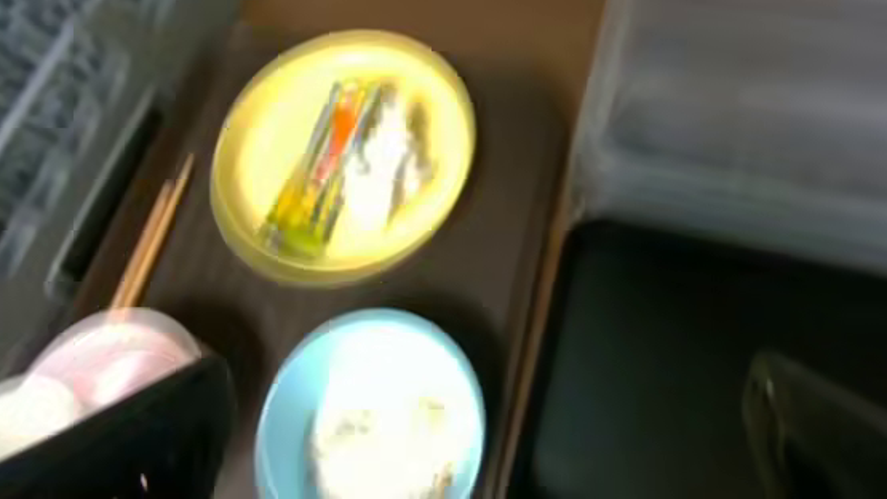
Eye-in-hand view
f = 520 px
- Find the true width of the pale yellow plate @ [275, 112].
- roughly 185 mm
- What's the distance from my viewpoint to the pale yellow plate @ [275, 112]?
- Approximately 391 mm.
